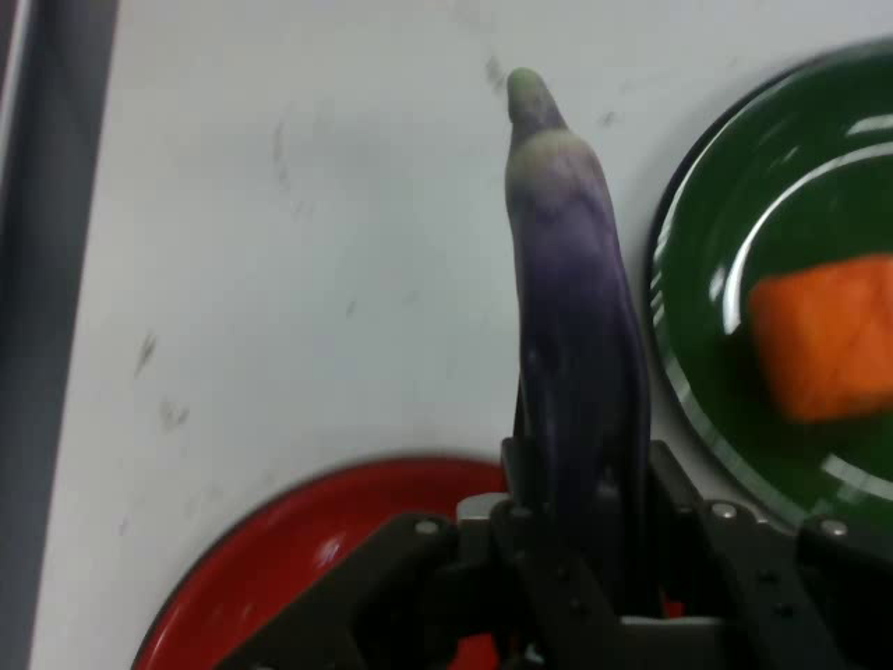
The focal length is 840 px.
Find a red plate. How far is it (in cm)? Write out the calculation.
Pixel: (276, 552)
Endpoints: (142, 643), (449, 457)
Span in pixels = √((449 - 142)² + (643 - 457)²) = 359 px
Actual span ≈ 14.6 cm
Depth = focal length × actual span / span in pixels = 840 × 14.6 / 359 = 34.2 cm
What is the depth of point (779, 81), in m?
0.355
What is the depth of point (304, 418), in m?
0.377
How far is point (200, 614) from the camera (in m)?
0.335
